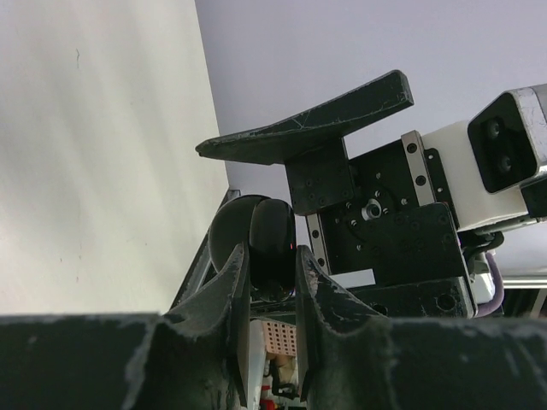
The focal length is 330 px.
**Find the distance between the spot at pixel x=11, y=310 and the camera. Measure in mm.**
Roughly 215mm

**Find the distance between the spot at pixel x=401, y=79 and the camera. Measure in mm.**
Roughly 183mm

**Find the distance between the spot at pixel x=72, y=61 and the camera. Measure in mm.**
Roughly 278mm

